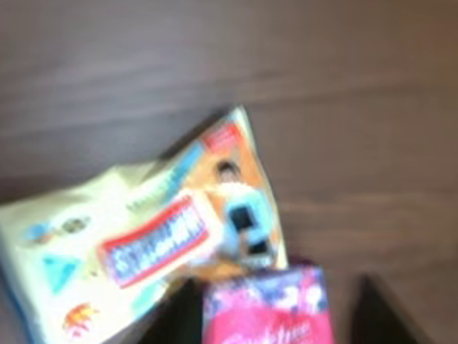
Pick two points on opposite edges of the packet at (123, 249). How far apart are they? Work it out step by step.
Actual span ≈ 20.3 cm
Edges: (12, 295), (270, 189)
Span in the image = √((270 - 12)² + (295 - 189)²) = 279 px
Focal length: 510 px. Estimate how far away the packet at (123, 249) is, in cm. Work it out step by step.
Depth = focal length · actual span / span in the image = 510 · 20.3 / 279 = 37.1 cm
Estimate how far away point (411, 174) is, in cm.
53.9
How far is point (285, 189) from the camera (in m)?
0.478
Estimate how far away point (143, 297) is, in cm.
38.8
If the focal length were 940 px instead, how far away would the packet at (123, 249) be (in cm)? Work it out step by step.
Depth = focal length · actual span / span in the image = 940 · 20.3 / 279 = 68.4 cm
